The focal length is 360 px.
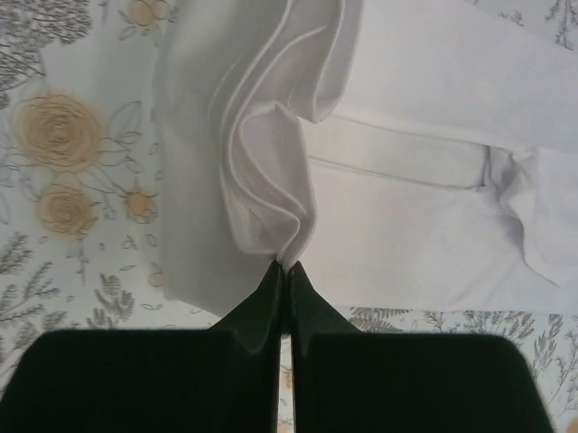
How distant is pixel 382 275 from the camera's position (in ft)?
0.911

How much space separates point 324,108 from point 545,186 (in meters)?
0.283

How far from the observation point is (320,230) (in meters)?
0.250

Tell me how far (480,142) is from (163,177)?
24.1cm

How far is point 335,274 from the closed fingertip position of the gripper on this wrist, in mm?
121

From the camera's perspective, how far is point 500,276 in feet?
1.063

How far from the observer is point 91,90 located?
186 millimetres

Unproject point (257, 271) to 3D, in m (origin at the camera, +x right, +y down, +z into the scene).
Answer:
(-0.014, 0.023, 0.159)

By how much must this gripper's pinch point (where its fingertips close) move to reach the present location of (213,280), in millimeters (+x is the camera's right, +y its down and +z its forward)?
(-41, 14, 48)

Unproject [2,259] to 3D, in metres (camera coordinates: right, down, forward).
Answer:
(-0.155, 0.021, 0.190)

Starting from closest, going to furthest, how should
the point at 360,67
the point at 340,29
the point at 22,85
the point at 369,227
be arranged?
the point at 340,29, the point at 22,85, the point at 360,67, the point at 369,227

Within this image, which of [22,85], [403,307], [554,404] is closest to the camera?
[22,85]

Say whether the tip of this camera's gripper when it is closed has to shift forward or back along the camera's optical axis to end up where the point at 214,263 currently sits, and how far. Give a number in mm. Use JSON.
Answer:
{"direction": "forward", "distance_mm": 43}

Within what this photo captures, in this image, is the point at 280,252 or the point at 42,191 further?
the point at 42,191

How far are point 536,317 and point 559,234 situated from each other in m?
0.086

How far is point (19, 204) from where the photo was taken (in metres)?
0.187

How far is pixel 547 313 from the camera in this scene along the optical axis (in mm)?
360

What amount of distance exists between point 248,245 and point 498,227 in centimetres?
25.3

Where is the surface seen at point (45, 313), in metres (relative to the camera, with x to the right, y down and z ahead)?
(-0.141, 0.054, 0.203)

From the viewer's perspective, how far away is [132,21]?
0.608ft

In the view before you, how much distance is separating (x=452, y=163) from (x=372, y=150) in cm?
7.4

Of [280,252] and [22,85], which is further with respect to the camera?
[22,85]

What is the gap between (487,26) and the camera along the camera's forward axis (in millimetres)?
259

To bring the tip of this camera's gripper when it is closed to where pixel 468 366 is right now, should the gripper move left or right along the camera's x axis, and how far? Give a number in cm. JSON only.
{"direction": "right", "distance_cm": 1.7}

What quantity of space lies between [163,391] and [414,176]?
26.3cm

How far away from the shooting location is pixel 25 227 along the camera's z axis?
19.0 centimetres

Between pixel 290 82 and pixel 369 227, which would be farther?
pixel 369 227
